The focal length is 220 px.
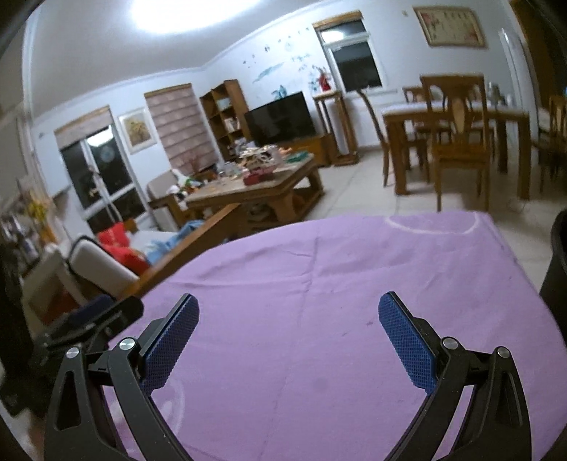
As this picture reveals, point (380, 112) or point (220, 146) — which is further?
point (220, 146)

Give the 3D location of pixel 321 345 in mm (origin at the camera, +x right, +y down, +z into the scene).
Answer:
(29, 88, 157)

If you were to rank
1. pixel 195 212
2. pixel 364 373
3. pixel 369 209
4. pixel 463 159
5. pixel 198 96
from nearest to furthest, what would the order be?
pixel 364 373
pixel 463 159
pixel 369 209
pixel 195 212
pixel 198 96

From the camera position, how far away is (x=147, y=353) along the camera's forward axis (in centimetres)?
6.0

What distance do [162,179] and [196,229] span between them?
2927 millimetres

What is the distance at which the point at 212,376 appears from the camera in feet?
0.509

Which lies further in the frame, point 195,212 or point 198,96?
point 198,96

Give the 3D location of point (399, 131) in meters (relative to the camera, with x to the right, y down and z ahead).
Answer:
(0.961, -0.833, 1.584)

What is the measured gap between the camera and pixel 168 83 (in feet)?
10.531

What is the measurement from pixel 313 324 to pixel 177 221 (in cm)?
304.6

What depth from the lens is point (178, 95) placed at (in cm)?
345.4

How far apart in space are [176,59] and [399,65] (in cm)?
362.7

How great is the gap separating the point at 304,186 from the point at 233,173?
85.0 centimetres

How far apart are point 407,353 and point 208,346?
0.577ft

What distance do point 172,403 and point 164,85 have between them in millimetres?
4680

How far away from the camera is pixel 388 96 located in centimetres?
263.7

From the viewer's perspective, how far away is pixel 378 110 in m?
2.844

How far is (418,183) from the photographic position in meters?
1.911

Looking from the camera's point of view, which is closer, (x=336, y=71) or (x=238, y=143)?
(x=336, y=71)

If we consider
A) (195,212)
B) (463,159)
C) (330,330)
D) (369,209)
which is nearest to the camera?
(330,330)

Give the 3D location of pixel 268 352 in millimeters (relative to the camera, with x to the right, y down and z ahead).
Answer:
(-12, 99, 164)

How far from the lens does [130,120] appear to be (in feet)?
9.226

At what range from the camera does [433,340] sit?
64 millimetres
